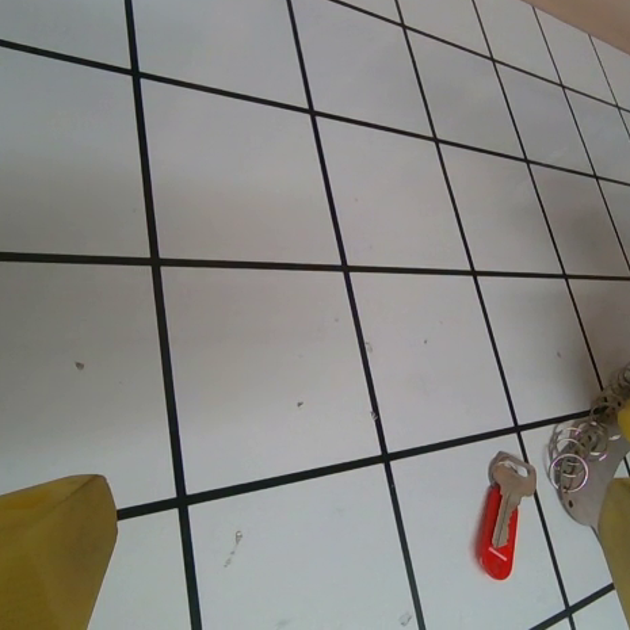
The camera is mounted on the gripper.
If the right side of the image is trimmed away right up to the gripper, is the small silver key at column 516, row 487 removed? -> yes
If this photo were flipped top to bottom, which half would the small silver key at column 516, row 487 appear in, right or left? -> right
